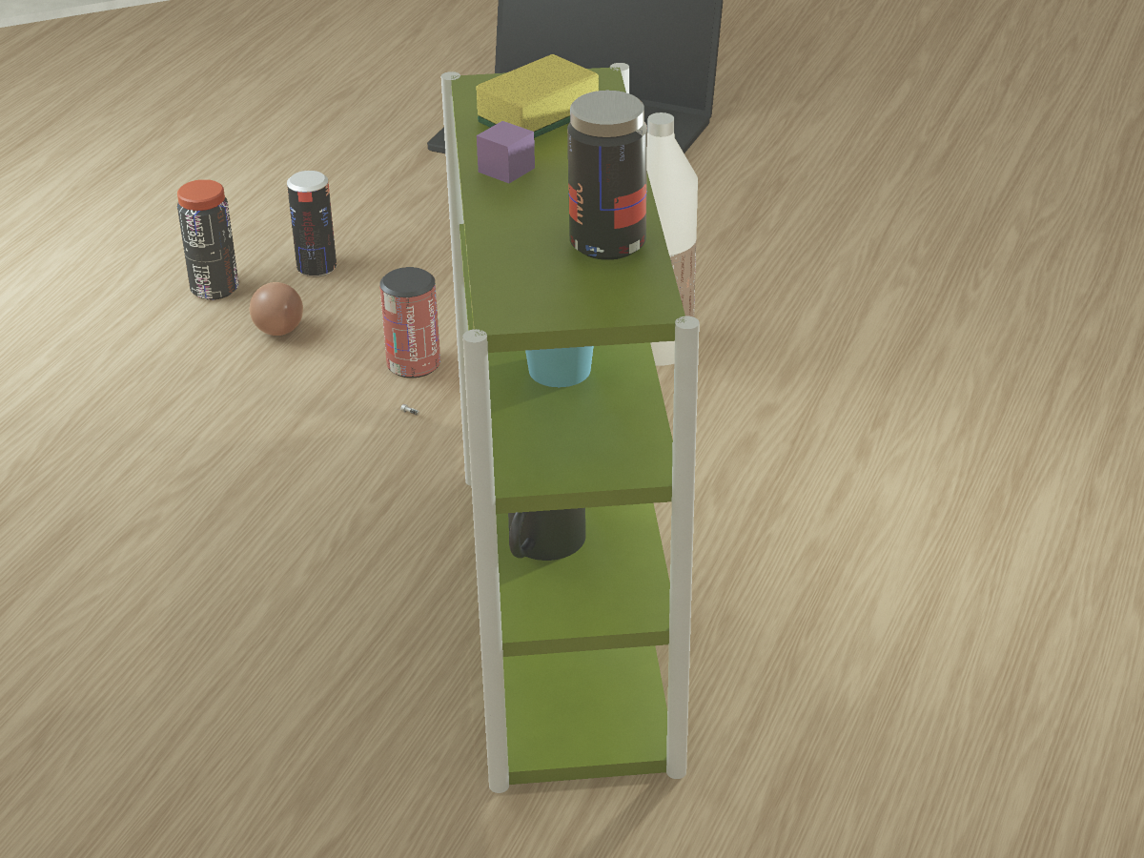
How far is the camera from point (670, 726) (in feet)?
5.641

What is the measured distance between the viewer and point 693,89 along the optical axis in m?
2.824

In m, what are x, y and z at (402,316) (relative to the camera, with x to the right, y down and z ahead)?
(-0.201, -0.134, 2.243)

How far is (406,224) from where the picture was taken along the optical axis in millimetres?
2605

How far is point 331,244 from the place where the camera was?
2.479 meters

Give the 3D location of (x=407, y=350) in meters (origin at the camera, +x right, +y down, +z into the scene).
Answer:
(-0.197, -0.094, 2.271)

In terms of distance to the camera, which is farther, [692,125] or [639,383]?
[692,125]

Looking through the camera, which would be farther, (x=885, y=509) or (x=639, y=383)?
(x=885, y=509)

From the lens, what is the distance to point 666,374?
2.298m

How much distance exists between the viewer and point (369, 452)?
2.177m

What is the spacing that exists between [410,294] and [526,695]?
1.961 ft

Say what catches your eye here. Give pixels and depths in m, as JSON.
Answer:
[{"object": "can", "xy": [312, 223], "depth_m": 2.444}, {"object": "jar", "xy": [607, 174], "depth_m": 1.500}]

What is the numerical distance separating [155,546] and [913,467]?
845 millimetres

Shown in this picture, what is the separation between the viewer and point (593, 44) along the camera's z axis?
9.389 feet

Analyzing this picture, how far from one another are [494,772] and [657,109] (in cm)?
139.3

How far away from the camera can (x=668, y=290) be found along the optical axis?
4.962 feet

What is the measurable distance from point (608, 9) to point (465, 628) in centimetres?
123.8

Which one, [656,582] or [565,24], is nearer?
[656,582]
